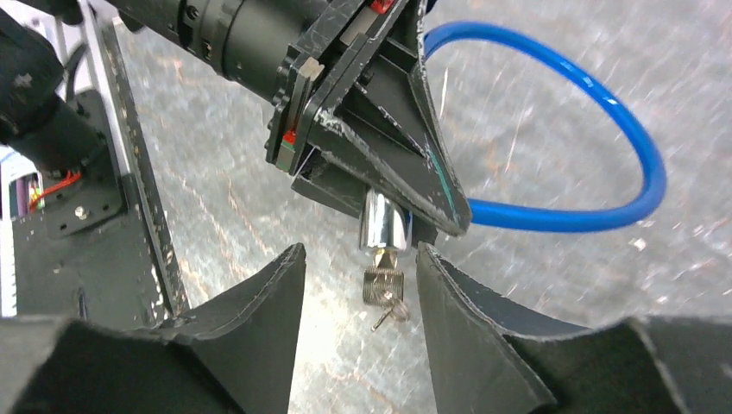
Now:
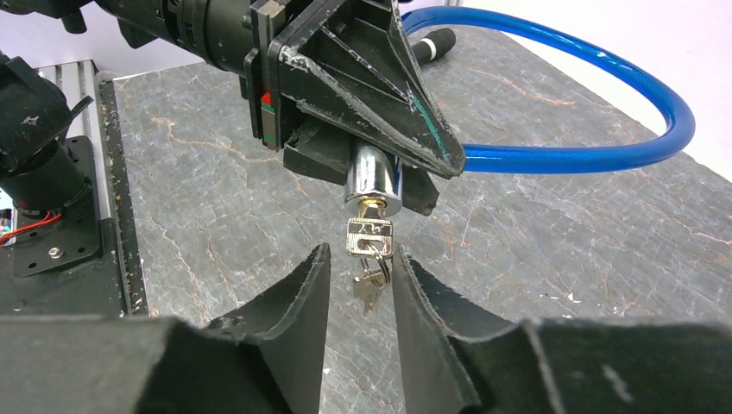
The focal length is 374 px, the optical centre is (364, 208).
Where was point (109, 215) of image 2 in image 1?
[128, 170]
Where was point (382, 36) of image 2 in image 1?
moved
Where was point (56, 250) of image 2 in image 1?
[82, 210]
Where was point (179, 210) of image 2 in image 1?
[196, 157]
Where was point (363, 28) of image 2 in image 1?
moved
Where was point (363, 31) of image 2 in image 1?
moved
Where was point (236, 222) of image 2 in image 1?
[256, 164]
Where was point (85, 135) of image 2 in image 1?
[93, 88]
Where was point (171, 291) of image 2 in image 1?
[197, 242]
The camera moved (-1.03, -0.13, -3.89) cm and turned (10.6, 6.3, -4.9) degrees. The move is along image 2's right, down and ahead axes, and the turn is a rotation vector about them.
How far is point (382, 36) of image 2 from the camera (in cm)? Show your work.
Match in image 1: it moved, so can't triangulate
Depth ≈ 17.3 cm
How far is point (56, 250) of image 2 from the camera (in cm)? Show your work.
Match in image 1: (82, 210)
Lens distortion: small
Corrected for the turn = (82, 210) rotated by (-10.6, -6.3, 4.9) degrees = (5, 255)
Disparity in x = 5 - 56 = -51 px
Pixels from centre = 5 - 364 = -359 px
Depth = (focal length * move right - pixels from centre * move ahead) / disparity = (374 * (-1.03) - (-359) * (-3.89)) / (-51) = (-385.22 - 1396.51) / (-51) = -1781.73 / (-51) = 34.9 cm
